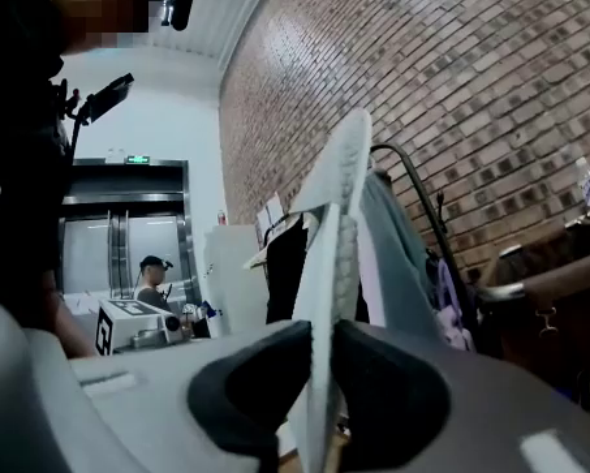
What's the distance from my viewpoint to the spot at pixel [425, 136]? 60.8 cm
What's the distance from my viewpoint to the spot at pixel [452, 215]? 56.6 cm
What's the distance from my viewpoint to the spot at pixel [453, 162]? 53.6 cm
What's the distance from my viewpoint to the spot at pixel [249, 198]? 211.4 cm
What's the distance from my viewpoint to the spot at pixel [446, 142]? 54.7 cm
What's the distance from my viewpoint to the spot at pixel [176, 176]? 273.5 cm
